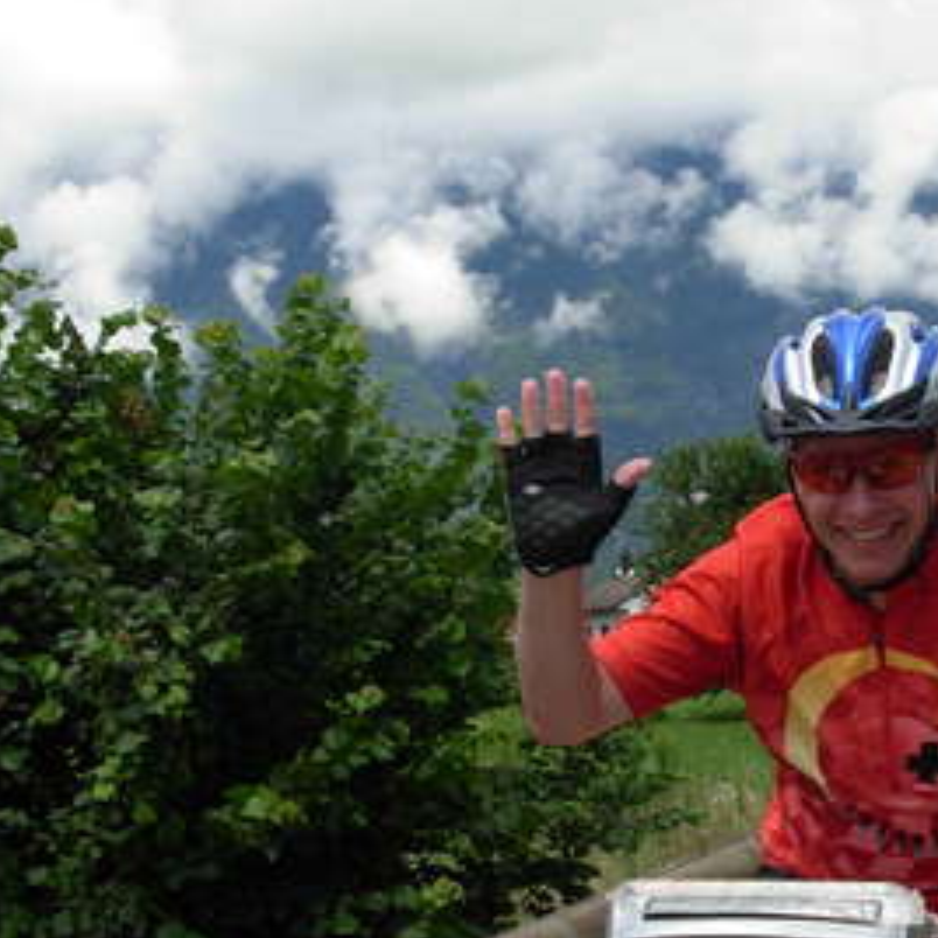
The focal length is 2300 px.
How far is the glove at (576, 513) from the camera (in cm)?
222.0
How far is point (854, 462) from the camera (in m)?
2.33
